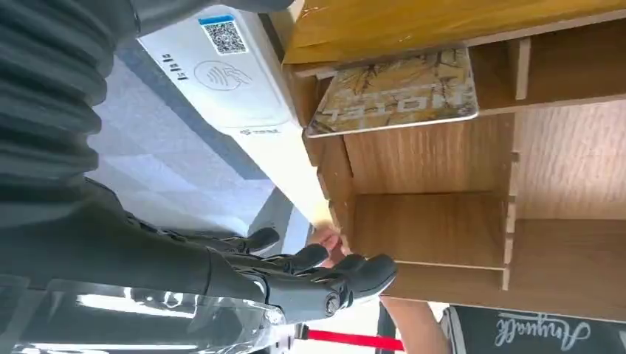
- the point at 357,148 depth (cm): 23
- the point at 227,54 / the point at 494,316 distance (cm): 86
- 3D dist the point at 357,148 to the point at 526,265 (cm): 14
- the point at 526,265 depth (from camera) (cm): 21
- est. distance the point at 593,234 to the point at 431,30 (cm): 18
